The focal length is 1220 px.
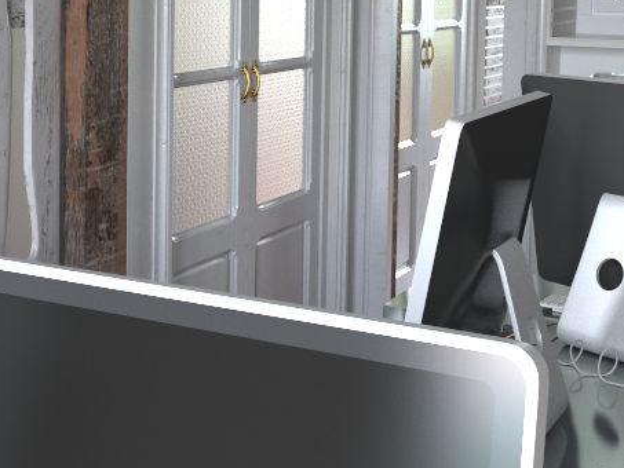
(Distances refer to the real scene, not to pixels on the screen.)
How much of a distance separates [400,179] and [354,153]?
63 cm

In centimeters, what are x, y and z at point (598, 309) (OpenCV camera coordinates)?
(50, 13, 225)

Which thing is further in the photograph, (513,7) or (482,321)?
(513,7)

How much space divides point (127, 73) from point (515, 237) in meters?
1.26

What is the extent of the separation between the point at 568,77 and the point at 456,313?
0.74m

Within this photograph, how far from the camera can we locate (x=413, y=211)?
4.97 metres

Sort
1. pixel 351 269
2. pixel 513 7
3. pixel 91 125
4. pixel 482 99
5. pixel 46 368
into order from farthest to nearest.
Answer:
pixel 482 99 → pixel 351 269 → pixel 513 7 → pixel 91 125 → pixel 46 368

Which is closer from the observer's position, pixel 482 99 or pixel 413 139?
pixel 413 139

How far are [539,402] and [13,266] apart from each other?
0.34m

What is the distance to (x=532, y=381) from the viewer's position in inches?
25.9

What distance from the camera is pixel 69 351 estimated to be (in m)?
0.77

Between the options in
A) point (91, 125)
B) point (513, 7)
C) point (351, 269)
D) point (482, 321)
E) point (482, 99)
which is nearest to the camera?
point (482, 321)

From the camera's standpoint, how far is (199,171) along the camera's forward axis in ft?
11.0

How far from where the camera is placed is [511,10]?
3.90 meters

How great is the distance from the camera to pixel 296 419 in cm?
71

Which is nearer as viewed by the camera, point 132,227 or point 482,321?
point 482,321

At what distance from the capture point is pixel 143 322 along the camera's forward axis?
2.47 ft

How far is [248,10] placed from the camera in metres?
3.48

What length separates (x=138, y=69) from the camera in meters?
2.90

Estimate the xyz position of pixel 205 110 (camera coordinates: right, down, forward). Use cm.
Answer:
(-29, -34, 335)

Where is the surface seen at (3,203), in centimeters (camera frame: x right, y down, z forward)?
(-65, -6, 257)

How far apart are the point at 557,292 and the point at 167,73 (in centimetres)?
105

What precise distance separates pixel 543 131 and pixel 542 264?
1.90 feet
